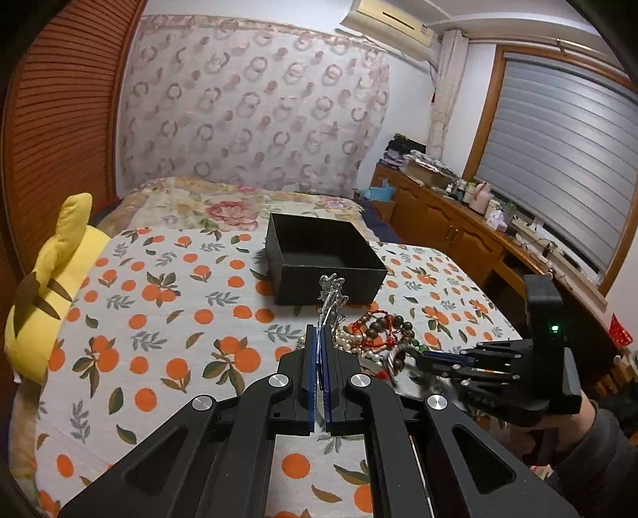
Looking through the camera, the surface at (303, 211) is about 4.2 ft away.
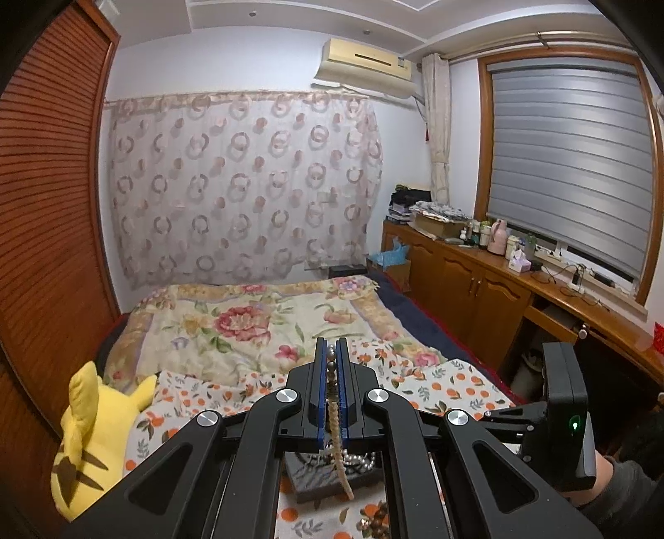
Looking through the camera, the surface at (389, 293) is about 4.6 ft away.
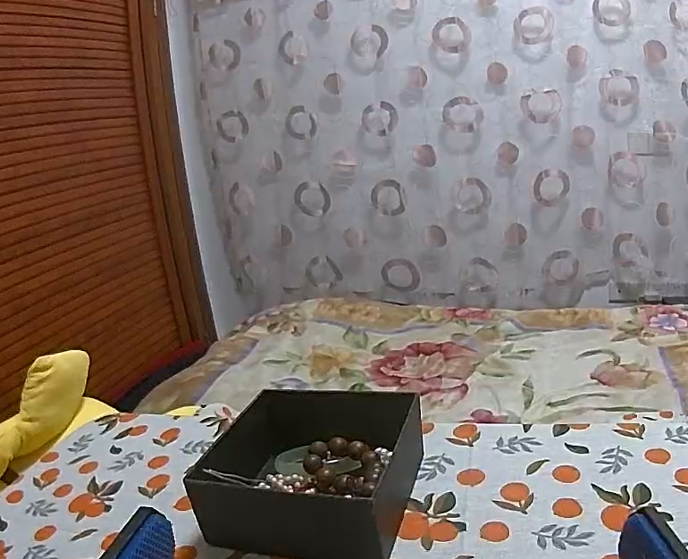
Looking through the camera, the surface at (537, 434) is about 1.3 ft away.
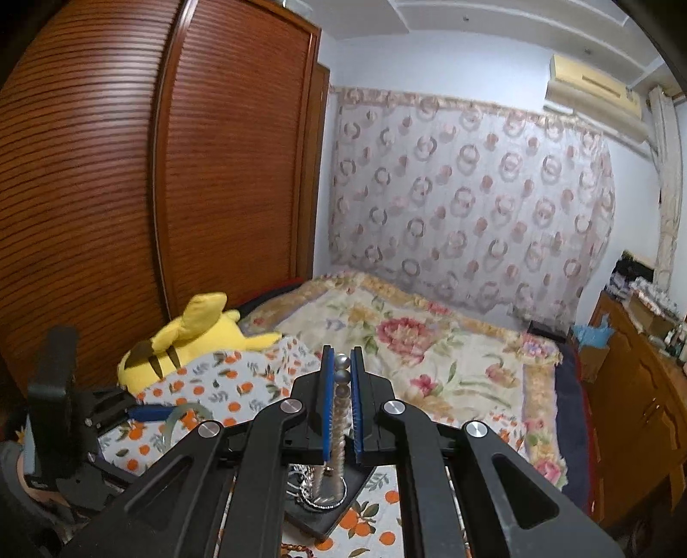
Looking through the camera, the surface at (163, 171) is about 2.0 ft away.
